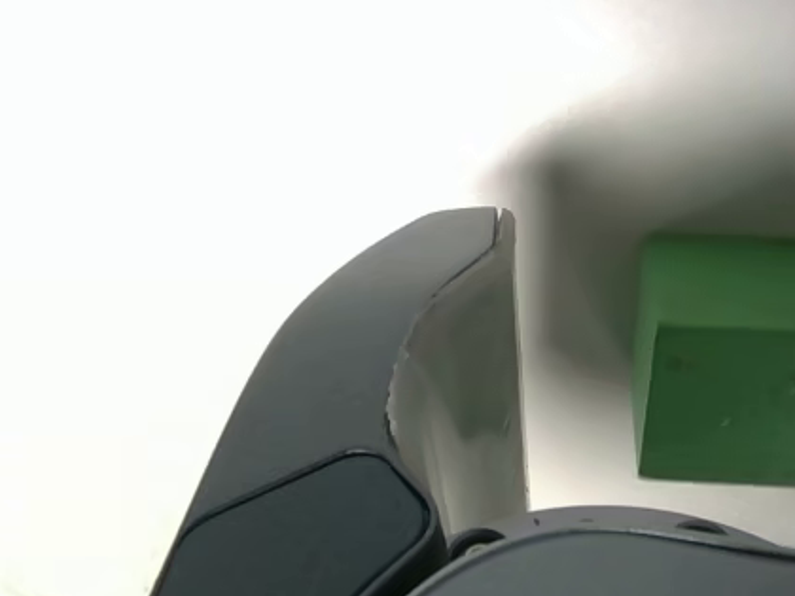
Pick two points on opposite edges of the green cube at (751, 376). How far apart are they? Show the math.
Actual size ~ 5.5 cm
Edge pixels: (746, 482), (758, 237)
Size in pixels = sqrt((758 - 746)**2 + (482 - 237)**2) = 245 px
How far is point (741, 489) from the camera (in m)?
0.212
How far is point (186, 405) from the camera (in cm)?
21.7
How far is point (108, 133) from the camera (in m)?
0.175
